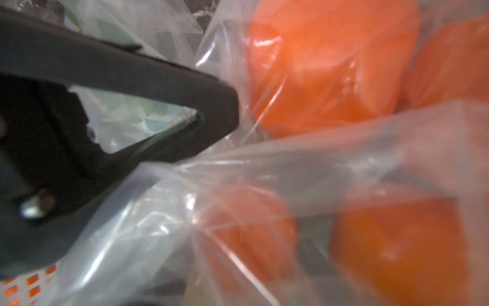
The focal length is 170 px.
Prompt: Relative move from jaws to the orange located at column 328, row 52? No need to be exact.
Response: Right: 3 centimetres / up: 9 centimetres / forward: 0 centimetres.

